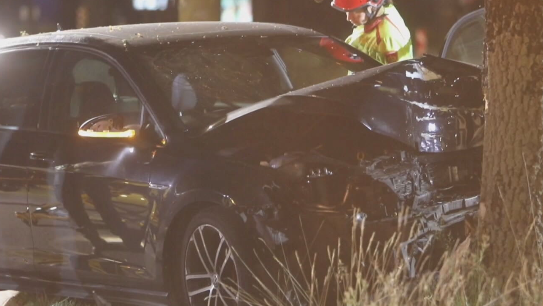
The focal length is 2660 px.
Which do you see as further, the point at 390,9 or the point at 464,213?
the point at 390,9

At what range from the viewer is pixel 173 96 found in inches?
538

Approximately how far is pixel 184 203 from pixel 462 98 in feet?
5.90

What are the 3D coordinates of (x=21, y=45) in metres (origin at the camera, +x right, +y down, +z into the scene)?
(-1.45, -0.62, 15.42)

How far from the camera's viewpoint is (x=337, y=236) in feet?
39.6

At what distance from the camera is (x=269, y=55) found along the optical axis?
15.2 metres

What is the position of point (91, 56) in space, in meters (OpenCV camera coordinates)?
(-0.98, -0.52, 14.45)

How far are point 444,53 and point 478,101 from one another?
2243 millimetres

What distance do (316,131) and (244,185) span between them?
23.6 inches

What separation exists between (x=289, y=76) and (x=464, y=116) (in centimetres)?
190

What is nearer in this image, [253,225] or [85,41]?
[253,225]

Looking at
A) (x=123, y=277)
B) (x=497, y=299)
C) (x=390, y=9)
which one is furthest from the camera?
(x=390, y=9)

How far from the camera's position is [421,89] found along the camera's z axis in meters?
13.3

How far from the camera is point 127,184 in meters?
13.4

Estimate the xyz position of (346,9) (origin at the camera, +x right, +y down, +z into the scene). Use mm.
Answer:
(488, -928, 17254)

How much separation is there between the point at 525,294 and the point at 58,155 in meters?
3.40

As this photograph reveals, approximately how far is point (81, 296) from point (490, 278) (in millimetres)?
2737

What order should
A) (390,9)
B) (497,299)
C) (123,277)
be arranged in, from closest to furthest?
(497,299) < (123,277) < (390,9)

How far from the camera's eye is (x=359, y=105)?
12.7 meters

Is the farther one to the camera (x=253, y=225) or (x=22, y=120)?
(x=22, y=120)

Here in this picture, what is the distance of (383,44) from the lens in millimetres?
17068

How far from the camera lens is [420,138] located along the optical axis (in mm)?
12943

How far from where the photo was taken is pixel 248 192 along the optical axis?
1218 centimetres
